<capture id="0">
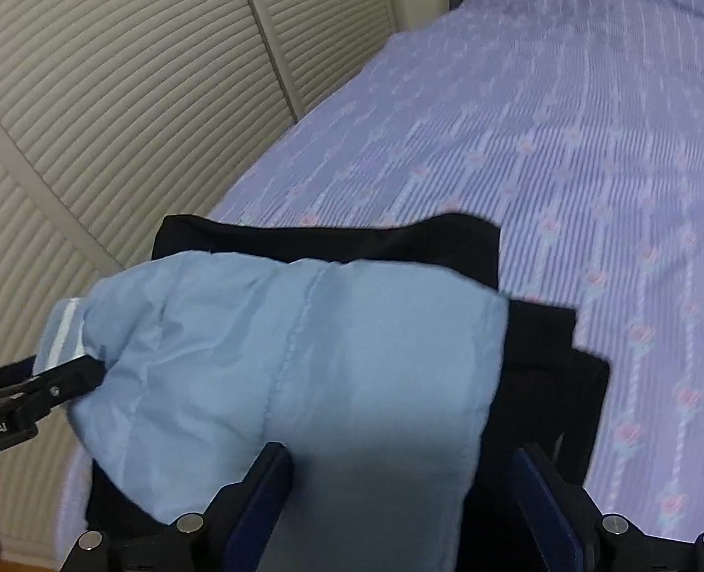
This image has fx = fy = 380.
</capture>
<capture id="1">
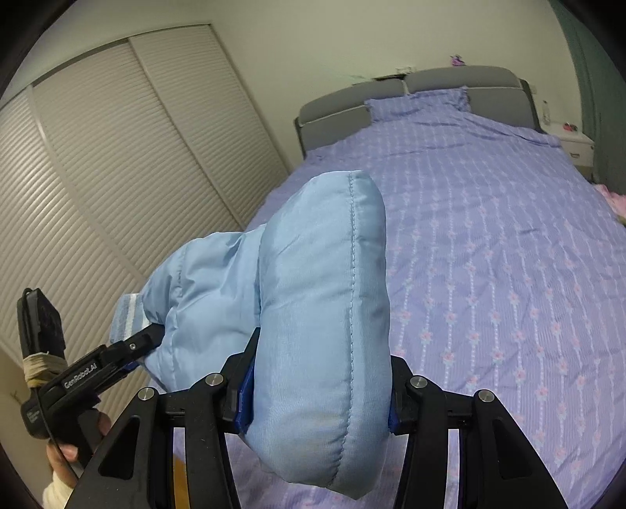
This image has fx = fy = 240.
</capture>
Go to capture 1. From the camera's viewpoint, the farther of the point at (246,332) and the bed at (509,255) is the bed at (509,255).
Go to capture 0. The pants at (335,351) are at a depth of 122 millimetres.
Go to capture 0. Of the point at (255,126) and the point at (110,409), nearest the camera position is the point at (110,409).
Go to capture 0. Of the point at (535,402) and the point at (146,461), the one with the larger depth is the point at (535,402).
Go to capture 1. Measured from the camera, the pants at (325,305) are 86 millimetres away.
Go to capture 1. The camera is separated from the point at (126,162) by 1017 millimetres.
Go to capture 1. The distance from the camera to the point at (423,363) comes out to 395 millimetres.
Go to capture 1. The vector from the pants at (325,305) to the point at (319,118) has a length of 1956 millimetres.
